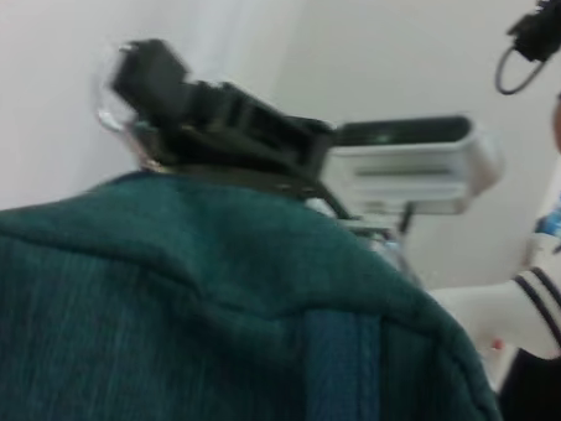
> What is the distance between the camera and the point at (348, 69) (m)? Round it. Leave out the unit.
1.61
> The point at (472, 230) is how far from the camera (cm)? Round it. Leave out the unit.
161
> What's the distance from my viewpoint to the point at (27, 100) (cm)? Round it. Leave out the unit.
78
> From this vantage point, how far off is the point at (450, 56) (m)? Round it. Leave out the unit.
1.60
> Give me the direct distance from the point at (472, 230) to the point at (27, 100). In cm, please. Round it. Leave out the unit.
108
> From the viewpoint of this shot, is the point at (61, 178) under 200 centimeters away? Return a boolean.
true
